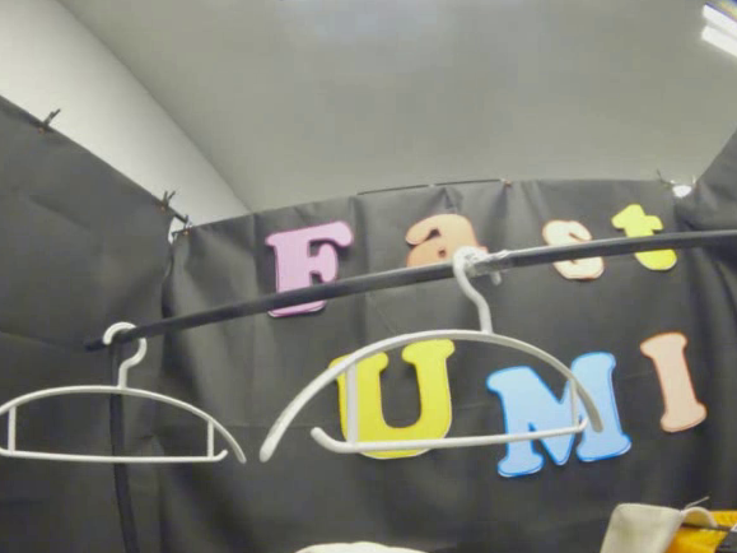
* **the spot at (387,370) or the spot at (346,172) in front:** The spot at (387,370)
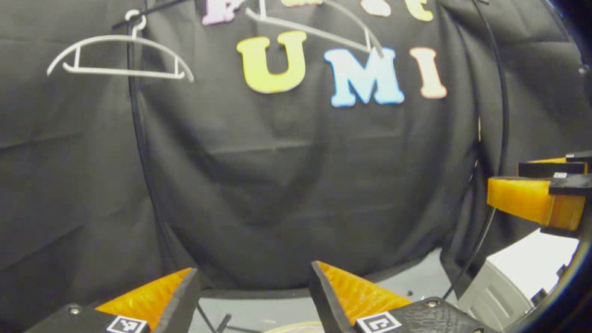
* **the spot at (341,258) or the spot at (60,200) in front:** The spot at (60,200)
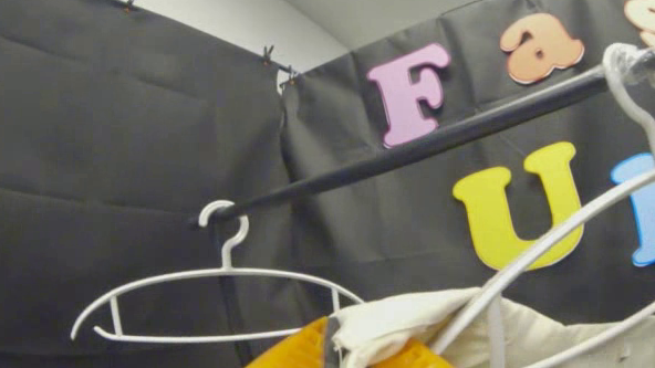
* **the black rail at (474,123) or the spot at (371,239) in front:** The black rail at (474,123)
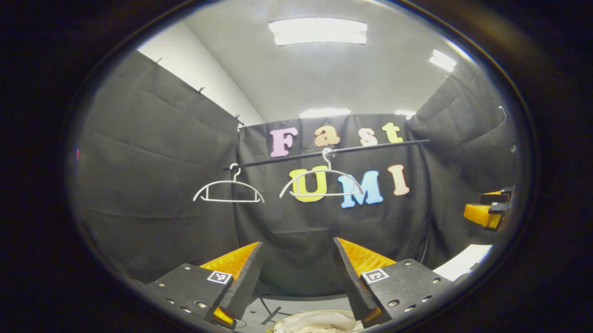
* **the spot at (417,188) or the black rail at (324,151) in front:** The black rail at (324,151)
